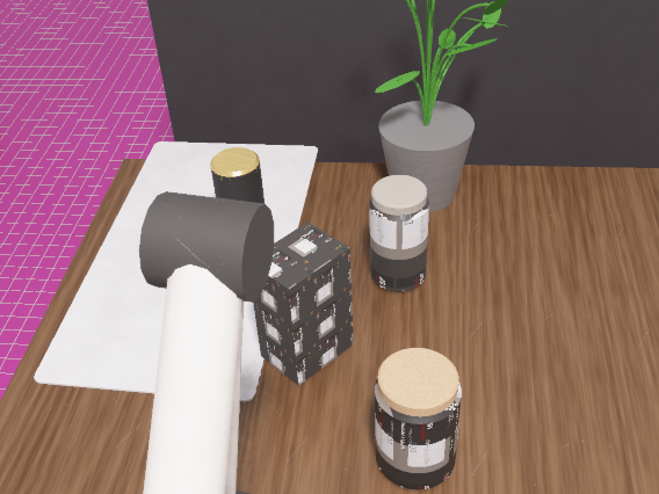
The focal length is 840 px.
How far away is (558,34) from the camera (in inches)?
56.30

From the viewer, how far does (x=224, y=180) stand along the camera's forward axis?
3.567 ft

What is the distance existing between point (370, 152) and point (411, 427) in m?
0.910

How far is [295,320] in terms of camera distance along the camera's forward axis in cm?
89.4

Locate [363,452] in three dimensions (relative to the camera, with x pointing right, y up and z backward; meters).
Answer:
(0.036, -0.219, -0.890)

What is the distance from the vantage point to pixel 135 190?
1.269 m

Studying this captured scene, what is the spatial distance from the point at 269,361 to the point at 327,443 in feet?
0.436

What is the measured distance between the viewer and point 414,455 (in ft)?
2.656

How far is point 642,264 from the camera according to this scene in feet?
3.594

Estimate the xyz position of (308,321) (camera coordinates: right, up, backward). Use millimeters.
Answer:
(-24, -82, -913)

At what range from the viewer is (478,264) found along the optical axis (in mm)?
1109

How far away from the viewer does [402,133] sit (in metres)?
1.144

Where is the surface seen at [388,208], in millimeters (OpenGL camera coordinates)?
(69, 46, -989)

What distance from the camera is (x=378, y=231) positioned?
101.7 cm

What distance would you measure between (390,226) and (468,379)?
19.9 centimetres

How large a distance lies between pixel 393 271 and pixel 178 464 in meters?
0.581

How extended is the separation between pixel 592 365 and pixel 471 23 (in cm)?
69.4

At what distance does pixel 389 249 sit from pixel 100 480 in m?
0.427
